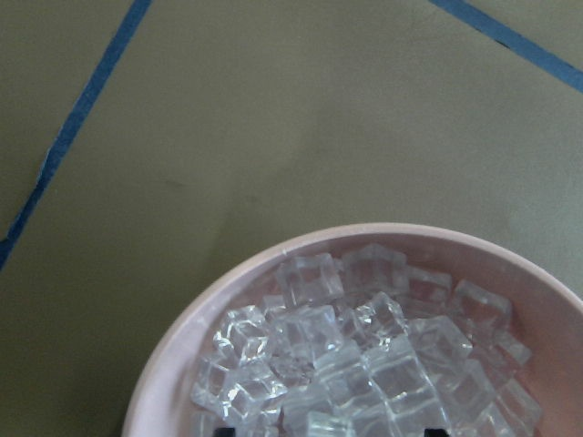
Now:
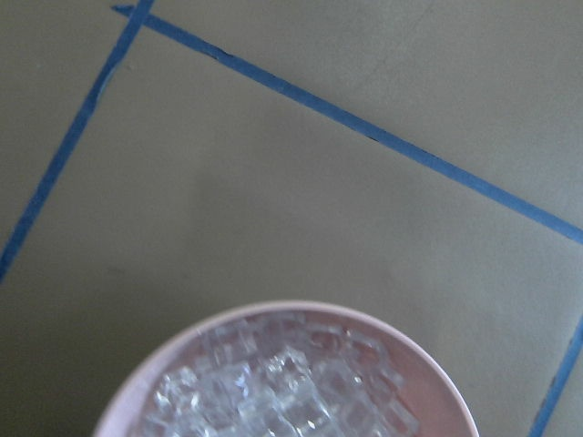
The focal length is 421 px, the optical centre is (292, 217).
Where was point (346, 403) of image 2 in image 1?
[452, 373]
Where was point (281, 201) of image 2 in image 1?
[378, 118]
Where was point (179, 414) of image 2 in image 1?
[244, 360]
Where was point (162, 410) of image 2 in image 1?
[222, 353]
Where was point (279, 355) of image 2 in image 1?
[369, 303]
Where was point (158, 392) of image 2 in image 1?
[217, 332]
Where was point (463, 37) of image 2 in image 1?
out of view
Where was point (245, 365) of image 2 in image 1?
[327, 310]
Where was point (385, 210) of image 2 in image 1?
[512, 141]
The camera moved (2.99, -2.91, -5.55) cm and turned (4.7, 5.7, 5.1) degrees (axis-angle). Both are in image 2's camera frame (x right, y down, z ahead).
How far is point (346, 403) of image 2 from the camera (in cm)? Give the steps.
In image 1: (452, 373)
Lens distortion: small
Corrected for the turn = (452, 373) rotated by (-4.7, -5.7, -5.1) degrees = (425, 394)
Parallax in x = 425 - 346 = 79 px
Pixels from centre = 425 - 292 = 133 px
Depth = (focal length * move right - pixels from centre * move ahead) / parallax = (421 * 2.99 - 133 * (-5.55)) / 79 = (1258.79 - (-738.15)) / 79 = 1996.94 / 79 = 25.3 cm
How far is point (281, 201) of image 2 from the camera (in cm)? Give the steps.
In image 1: (378, 118)
Lens distortion: small
Corrected for the turn = (378, 118) rotated by (-4.7, -5.7, -5.1) degrees = (327, 150)
Parallax in y = 150 - 201 = -51 px
Pixels from centre = 150 - 217 = -67 px
Depth = (focal length * move down - pixels from centre * move ahead) / parallax = (421 * (-2.91) - (-67) * (-5.55)) / (-51) = (-1225.11 - 371.85) / (-51) = -1596.96 / (-51) = 31.3 cm
